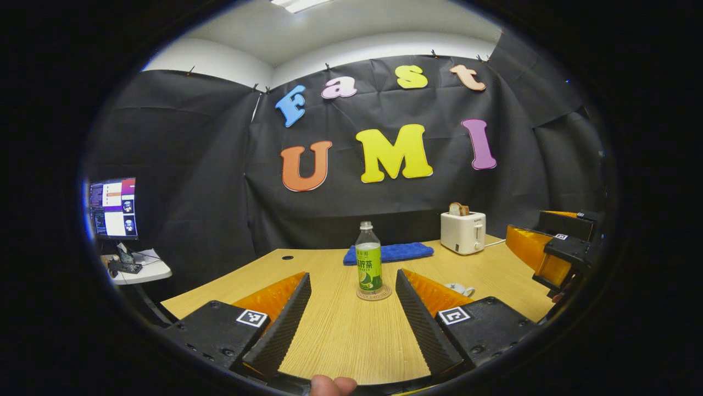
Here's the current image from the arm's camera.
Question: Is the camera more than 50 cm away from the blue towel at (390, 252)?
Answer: yes

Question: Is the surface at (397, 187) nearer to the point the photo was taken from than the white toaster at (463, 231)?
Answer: no

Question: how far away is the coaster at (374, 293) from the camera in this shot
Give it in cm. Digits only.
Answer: 35.4

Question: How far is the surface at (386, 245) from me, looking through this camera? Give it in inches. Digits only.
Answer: 29.5

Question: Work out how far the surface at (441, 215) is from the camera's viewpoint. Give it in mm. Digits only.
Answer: 643

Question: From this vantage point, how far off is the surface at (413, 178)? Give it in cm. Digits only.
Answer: 72.5

